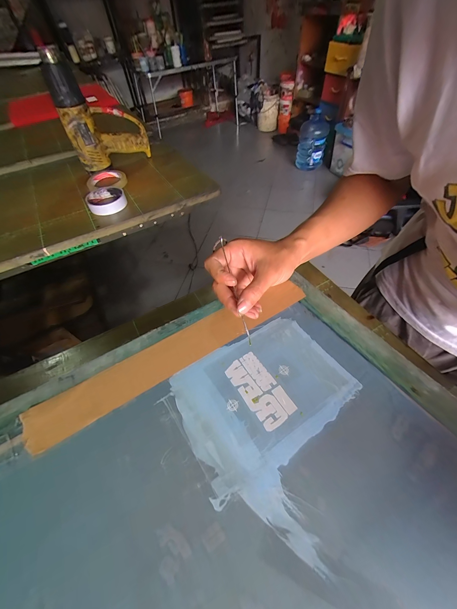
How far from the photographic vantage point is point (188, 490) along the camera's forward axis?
0.666ft

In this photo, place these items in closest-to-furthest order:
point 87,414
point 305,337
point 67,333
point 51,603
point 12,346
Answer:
point 51,603, point 87,414, point 305,337, point 12,346, point 67,333

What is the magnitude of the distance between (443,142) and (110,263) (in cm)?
177.4

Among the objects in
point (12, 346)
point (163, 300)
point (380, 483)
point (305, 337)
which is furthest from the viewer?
point (163, 300)

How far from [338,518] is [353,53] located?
278.1 centimetres

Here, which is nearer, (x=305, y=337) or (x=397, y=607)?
(x=397, y=607)

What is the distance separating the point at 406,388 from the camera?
0.865ft

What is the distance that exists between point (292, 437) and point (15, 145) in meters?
1.11

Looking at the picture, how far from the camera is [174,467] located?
0.702 ft

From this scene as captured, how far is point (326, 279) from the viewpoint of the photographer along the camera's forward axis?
398 mm

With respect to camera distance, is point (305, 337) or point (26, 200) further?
point (26, 200)

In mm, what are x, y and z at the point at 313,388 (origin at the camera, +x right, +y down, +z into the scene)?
(91, 89, 262)

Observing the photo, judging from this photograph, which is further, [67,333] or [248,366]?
[67,333]

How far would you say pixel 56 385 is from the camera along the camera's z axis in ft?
0.85

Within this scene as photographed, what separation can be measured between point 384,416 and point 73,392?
0.31 metres

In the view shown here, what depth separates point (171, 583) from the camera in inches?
6.68

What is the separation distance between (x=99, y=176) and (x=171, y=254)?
1155 millimetres

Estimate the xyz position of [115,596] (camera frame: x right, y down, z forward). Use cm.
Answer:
(-7.6, 19.7, 16.6)

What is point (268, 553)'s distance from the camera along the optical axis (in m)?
0.18

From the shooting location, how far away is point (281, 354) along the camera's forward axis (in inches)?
11.27

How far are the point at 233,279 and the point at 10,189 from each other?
2.181 ft

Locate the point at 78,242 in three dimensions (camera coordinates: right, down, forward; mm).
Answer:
(-310, -128, 506)

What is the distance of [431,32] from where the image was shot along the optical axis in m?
0.18
